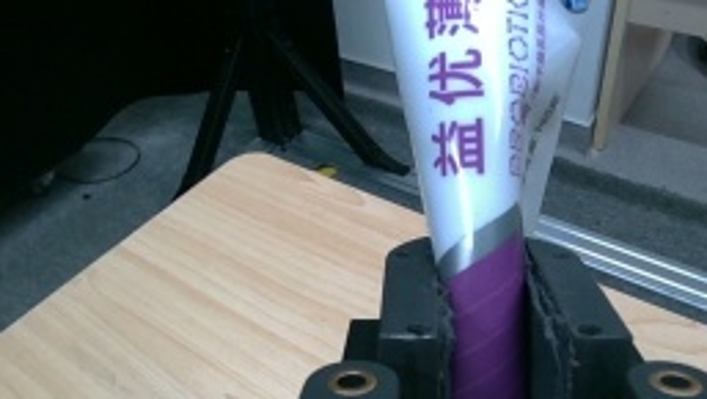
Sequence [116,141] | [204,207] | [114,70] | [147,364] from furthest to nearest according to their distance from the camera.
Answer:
[116,141] > [114,70] > [204,207] > [147,364]

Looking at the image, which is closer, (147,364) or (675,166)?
(147,364)

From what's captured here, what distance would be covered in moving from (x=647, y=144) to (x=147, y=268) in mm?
1300

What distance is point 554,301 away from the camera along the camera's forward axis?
0.260ft

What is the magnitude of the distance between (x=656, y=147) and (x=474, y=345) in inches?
58.56

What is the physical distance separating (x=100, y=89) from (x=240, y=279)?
4.001 feet

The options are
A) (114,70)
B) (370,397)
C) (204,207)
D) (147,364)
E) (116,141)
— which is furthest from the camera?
(116,141)

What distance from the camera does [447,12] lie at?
87mm

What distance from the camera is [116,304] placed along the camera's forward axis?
409 mm

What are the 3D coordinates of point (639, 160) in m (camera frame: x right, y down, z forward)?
(0.676, -0.092, 1.351)

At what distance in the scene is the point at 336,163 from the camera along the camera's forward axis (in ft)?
5.001

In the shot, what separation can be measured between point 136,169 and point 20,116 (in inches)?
11.58

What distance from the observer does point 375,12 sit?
5.131ft

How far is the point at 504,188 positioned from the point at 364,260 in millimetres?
326

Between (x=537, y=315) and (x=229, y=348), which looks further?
(x=229, y=348)

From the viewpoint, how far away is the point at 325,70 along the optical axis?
146.1 cm

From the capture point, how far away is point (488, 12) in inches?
3.41

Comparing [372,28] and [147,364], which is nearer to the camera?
[147,364]

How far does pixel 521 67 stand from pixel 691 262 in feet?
3.988

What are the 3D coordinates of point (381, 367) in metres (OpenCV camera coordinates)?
(0.003, 0.020, 0.071)

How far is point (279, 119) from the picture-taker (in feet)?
5.054

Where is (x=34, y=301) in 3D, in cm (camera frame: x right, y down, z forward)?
(-65.1, 21.3, 130.0)

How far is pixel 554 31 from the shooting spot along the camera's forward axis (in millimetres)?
90
